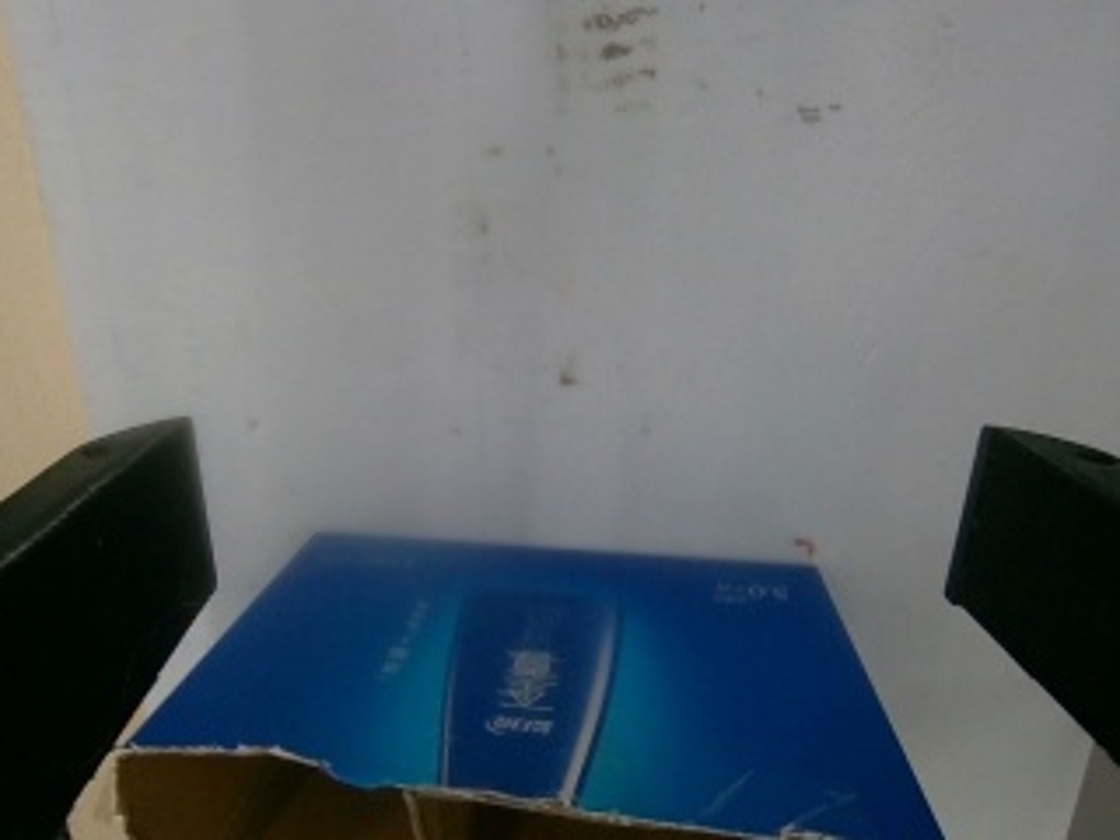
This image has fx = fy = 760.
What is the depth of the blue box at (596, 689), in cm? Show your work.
True size ≈ 24.5 cm
Opposite edges: (184, 685), (874, 693)
Apparent size = √((874 - 184)² + (693 - 685)²) = 690 px
Distance = focal length · true size / apparent size = 760 · 24.5 / 690 = 27.0 cm
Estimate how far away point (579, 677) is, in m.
0.275
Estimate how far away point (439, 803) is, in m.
0.231
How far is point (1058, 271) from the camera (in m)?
0.303
